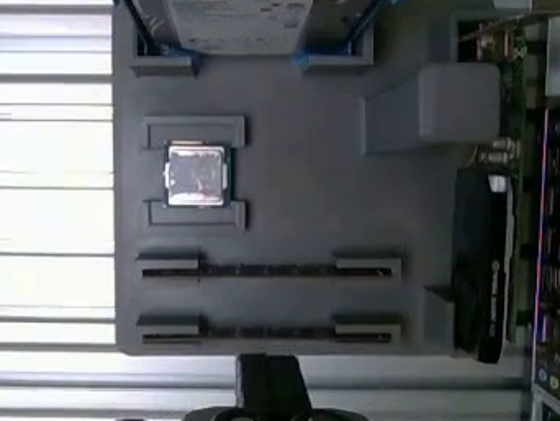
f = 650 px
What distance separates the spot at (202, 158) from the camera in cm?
about 35.3 cm
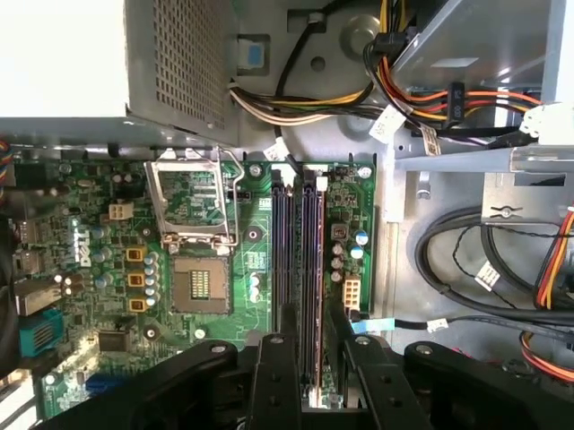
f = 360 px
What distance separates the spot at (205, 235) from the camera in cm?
about 23.7 cm
